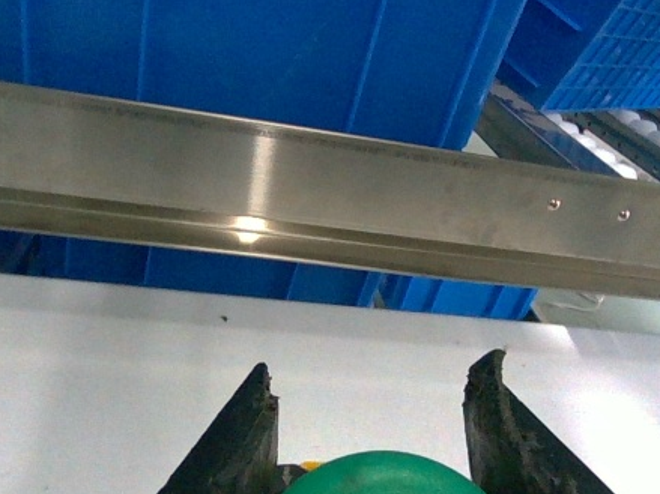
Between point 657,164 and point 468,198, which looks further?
point 657,164

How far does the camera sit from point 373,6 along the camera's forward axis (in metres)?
0.34

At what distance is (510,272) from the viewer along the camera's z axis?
45.2cm

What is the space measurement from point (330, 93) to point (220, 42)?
2.87 inches

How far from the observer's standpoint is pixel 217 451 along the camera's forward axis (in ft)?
0.24

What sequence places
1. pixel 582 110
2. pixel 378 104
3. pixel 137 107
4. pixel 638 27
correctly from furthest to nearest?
pixel 582 110 → pixel 638 27 → pixel 378 104 → pixel 137 107

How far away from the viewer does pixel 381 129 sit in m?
0.39

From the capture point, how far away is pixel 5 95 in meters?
0.32

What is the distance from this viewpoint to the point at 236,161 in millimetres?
362

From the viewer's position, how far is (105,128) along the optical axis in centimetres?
33.9

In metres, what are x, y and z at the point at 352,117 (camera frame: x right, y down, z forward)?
(0.014, -0.082, 0.381)

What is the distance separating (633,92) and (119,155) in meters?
0.65

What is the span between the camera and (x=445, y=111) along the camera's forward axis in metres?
0.39

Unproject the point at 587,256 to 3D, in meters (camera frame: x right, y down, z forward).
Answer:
(0.190, 0.007, 0.450)

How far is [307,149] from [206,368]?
0.17m

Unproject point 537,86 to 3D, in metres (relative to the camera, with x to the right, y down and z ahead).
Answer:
(0.215, -0.167, 0.629)

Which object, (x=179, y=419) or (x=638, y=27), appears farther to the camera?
(x=638, y=27)

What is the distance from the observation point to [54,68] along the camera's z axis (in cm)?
34.4

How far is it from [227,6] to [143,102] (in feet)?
0.23

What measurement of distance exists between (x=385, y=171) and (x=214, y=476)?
0.32m

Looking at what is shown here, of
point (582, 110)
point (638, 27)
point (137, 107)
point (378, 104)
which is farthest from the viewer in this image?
point (582, 110)

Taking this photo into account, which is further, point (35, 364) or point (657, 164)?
point (657, 164)
